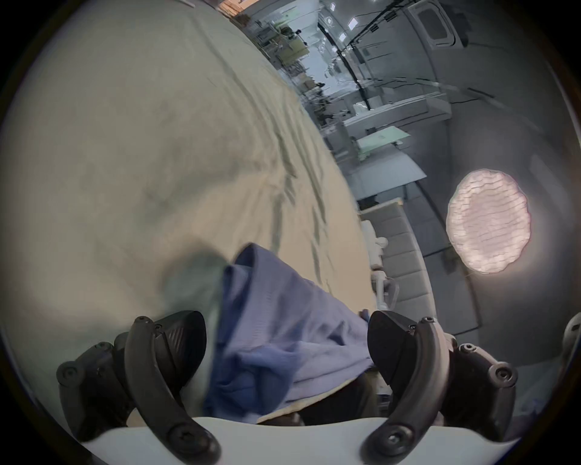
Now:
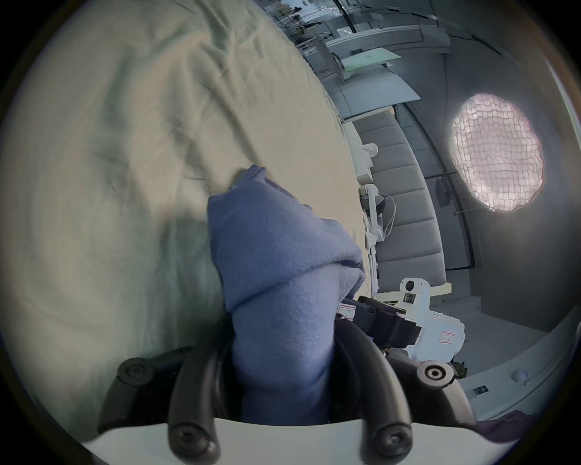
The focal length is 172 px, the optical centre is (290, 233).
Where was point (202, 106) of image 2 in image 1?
[330, 266]
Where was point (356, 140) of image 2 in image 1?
[371, 234]
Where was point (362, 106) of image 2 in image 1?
[375, 188]
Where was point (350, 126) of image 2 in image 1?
[367, 223]
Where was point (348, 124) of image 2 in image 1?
[366, 221]
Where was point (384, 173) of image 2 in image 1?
[391, 259]
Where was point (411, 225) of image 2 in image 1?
[411, 300]
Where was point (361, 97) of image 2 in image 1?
[374, 179]
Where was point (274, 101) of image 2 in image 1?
[338, 243]
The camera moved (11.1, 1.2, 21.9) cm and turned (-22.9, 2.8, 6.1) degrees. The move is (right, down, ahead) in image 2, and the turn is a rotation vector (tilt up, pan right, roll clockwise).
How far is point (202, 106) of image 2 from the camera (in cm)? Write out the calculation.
Match in image 1: (330, 266)
Lens distortion: too large to triangulate
Depth by eye ≈ 8.0 cm
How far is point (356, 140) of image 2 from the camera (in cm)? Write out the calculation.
Match in image 1: (371, 234)
Lens distortion: too large to triangulate
Depth by eye ≈ 67.2 cm
